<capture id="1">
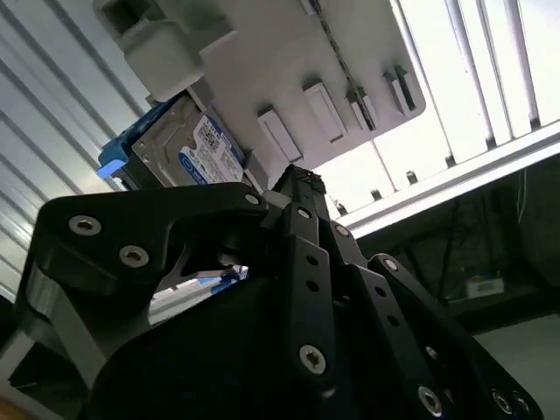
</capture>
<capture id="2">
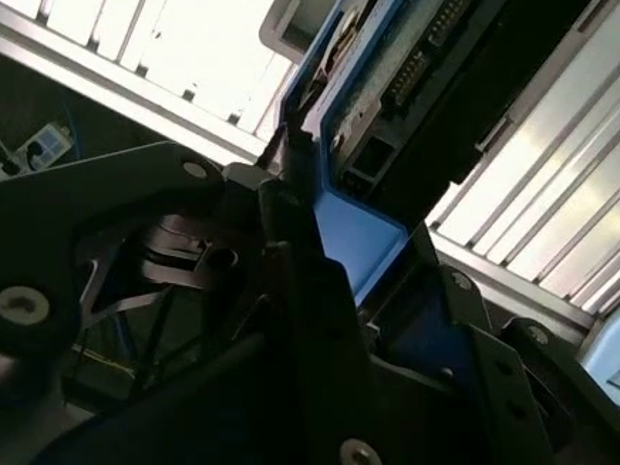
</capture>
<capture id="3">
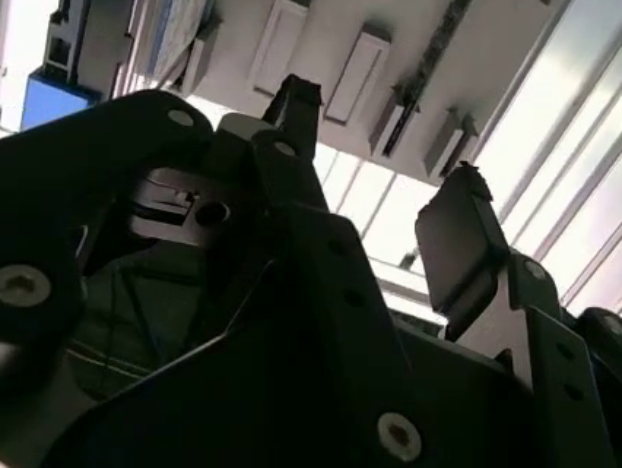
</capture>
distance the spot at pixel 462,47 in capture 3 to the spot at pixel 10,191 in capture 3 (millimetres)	276
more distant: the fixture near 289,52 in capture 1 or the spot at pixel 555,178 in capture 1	spot at pixel 555,178 in capture 1
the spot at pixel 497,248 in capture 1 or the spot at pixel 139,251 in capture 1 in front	spot at pixel 139,251 in capture 1
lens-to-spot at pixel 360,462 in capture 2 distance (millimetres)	65
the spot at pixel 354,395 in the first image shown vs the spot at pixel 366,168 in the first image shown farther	spot at pixel 366,168 in the first image shown
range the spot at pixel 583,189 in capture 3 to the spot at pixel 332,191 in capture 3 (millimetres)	161
